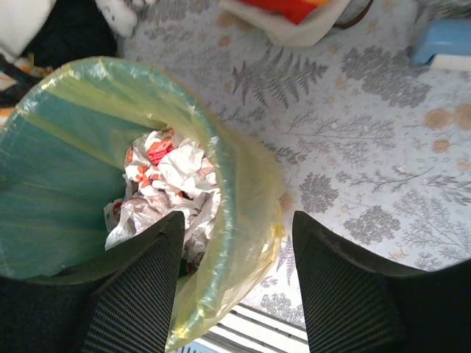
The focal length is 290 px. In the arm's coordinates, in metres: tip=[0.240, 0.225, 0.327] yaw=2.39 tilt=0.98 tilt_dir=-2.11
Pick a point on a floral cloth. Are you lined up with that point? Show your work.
Floral cloth: pixel (366, 129)
Spot straight below the gripper: (298, 204)
Gap right in the image ≈ 0.102 m
Gap up in the image ≈ 0.109 m
Image right, in the arm's axes = (cos(yaw), sin(yaw)) = (cos(2.39), sin(2.39)) = (-0.731, 0.683)
Image up, in the arm's axes = (-sin(yaw), cos(yaw)) = (-0.683, -0.731)
Move = gap right × image right + gap up × image up = 0.102 × (-0.731, 0.683) + 0.109 × (-0.683, -0.731) = (-0.149, -0.010) m
Goal = tip + move = (0.240, 0.225) + (-0.149, -0.010) = (0.091, 0.215) m
Distance to move = √((-0.149)² + (-0.010)²) = 0.149 m
Lined up (within 0.02 m)? 0.149 ≥ 0.02, so no
